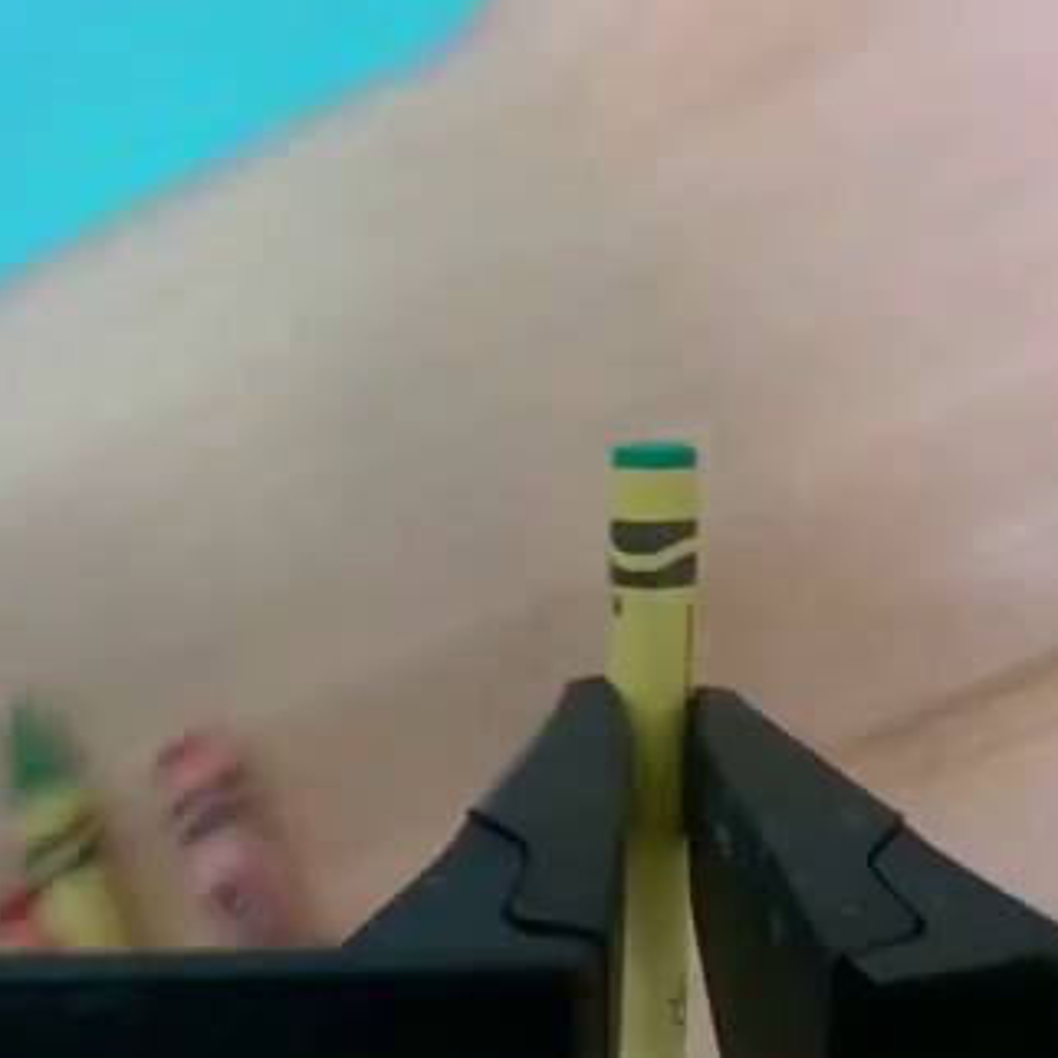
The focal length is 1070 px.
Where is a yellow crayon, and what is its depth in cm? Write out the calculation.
Position in the image: (60, 829)
Opposite edges: (19, 840), (99, 820)
Size in pixels = sqrt((99 - 19)^2 + (840 - 820)^2) = 82 px
True size ≈ 1.1 cm
Distance = focal length * true size / size in pixels = 1070 * 1.1 / 82 = 14.4 cm
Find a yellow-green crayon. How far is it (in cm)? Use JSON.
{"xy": [652, 468], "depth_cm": 10.0}
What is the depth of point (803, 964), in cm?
6.5
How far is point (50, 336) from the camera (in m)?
0.151
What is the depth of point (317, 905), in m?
0.147
